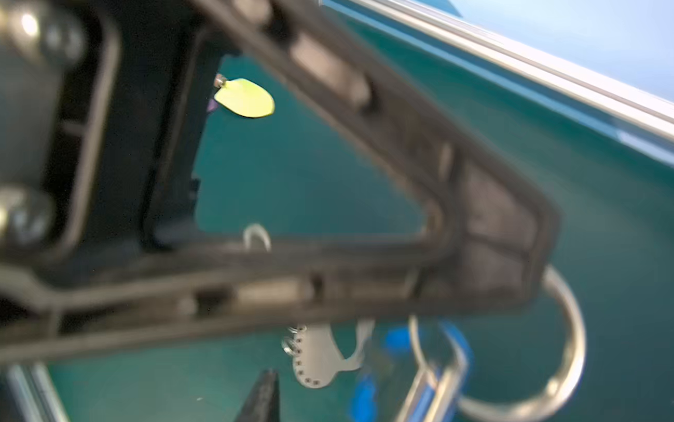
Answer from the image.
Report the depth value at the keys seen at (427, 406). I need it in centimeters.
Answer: Roughly 6.6 centimeters
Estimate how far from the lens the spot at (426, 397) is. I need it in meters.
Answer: Roughly 0.066 meters
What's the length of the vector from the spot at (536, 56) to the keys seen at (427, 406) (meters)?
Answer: Roughly 0.579 meters
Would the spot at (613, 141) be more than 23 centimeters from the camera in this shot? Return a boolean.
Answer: True
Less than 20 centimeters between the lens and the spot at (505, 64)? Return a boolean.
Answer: False
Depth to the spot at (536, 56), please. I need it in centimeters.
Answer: Roughly 51.1 centimeters
